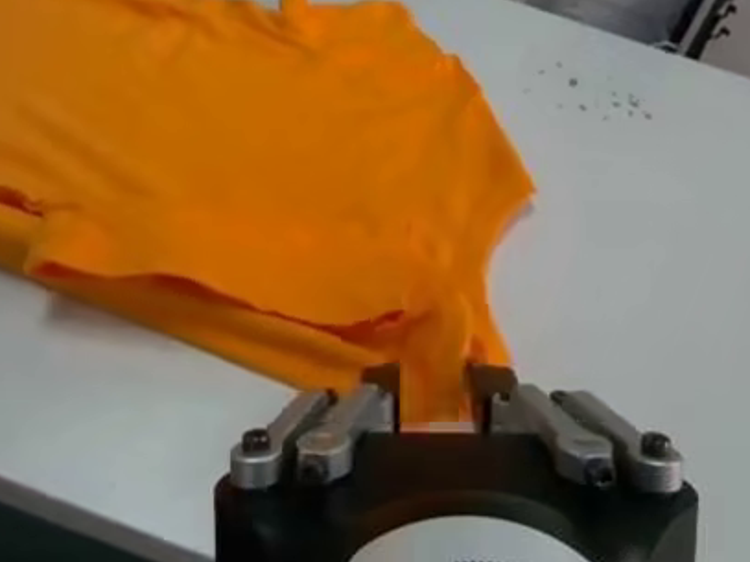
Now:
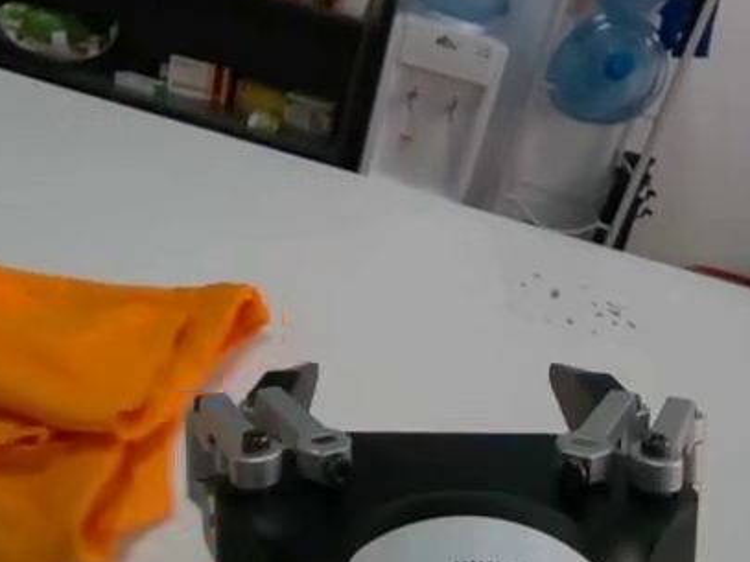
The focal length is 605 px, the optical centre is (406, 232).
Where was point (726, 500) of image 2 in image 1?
[697, 265]
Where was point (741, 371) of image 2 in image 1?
out of view
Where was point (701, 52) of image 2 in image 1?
out of view
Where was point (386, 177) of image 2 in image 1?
out of view
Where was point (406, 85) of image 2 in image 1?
out of view
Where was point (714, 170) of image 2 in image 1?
out of view
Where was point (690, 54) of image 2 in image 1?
out of view
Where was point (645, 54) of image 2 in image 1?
out of view
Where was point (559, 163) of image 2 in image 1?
out of view
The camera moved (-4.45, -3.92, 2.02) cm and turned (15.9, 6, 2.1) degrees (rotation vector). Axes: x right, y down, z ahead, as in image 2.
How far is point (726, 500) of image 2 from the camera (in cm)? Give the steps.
Match in image 1: (697, 265)
Lens distortion: small
Corrected for the turn = (697, 265) rotated by (-15.9, -6, -2.1) degrees = (639, 425)
Parallax in x = 639 − 726 = -87 px
Pixels from centre = 639 − 406 = 233 px
Depth = (focal length × move right − pixels from centre × move ahead) ÷ parallax = (605 × (-4.45) − 233 × 2.02) ÷ (-87) = (-2692.25 − 470.66) ÷ (-87) = -3162.91 ÷ (-87) = 36.4 cm
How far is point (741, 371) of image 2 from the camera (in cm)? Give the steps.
Match in image 1: out of view, so can't triangulate
Estimated depth ≈ 49.9 cm
